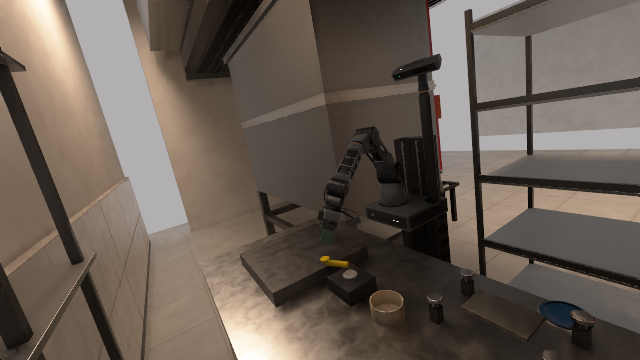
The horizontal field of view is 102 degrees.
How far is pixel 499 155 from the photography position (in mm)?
6321

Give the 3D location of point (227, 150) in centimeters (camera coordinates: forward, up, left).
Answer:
(500.4, 56.1, 175.8)

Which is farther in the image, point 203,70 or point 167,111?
point 167,111

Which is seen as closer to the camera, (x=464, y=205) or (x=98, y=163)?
(x=98, y=163)

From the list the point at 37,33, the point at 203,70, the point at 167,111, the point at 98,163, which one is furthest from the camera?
the point at 167,111

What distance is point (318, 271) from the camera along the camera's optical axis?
100.5cm

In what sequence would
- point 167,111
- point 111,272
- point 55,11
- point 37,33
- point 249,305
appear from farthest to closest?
point 167,111, point 55,11, point 37,33, point 111,272, point 249,305

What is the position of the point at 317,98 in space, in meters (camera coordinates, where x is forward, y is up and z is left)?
(1.890, 0.585, 0.018)

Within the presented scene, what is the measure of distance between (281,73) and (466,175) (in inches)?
174.02

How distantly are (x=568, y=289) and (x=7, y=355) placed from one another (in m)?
2.18

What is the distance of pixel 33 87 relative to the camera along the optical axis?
161.2cm

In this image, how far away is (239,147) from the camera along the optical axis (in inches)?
201.47

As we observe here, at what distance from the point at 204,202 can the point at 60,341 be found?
13.365ft

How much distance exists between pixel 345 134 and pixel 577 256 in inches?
55.25

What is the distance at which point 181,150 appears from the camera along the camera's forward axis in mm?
4597

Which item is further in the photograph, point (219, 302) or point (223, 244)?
point (223, 244)

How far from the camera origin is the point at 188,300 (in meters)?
2.65

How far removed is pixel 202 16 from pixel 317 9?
151.3cm

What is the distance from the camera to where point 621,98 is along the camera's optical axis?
671.2 cm

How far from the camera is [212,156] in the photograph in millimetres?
4872

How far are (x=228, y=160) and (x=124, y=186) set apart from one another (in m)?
1.76

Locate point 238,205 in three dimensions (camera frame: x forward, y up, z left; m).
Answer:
(5.199, -0.504, 1.609)

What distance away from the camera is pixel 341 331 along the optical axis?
0.77 meters
